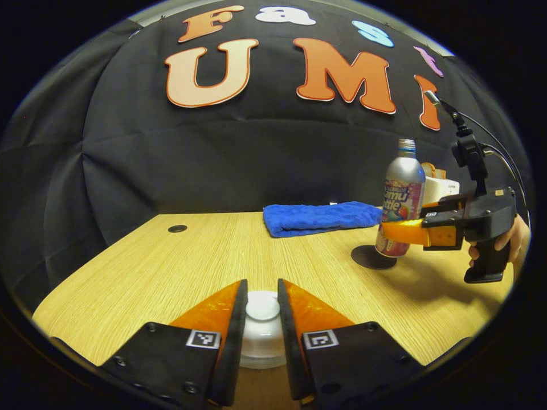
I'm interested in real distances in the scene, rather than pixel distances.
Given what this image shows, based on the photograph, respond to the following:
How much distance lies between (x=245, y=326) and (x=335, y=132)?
1.857 ft

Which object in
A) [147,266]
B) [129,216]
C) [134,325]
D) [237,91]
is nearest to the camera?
[134,325]

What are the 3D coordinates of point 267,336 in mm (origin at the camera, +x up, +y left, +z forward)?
(-90, 1, 83)

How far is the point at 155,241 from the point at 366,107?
0.749 meters

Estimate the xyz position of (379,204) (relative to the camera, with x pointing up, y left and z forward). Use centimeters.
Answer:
(0.6, -40.4, 61.3)

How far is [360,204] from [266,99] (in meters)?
0.457

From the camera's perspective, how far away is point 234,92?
1.405 ft

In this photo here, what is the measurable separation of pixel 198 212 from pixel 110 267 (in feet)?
1.201

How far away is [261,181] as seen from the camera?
553 mm

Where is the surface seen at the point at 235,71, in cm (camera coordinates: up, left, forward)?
(45.6, 10.1, 39.6)

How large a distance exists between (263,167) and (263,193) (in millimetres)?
92

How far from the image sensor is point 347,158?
53.2cm

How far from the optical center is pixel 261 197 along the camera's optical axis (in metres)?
0.575

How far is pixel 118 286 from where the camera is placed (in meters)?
0.188

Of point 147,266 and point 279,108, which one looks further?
point 279,108

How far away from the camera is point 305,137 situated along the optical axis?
0.502 m

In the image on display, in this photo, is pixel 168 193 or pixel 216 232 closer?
pixel 216 232

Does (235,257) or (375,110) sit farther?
(375,110)

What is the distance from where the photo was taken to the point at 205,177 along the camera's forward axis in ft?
1.720

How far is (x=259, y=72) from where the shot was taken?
40.3 cm

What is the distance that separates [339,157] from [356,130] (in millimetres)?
117

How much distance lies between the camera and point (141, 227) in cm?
45.2

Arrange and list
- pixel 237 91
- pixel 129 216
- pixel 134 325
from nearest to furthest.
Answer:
pixel 134 325, pixel 237 91, pixel 129 216
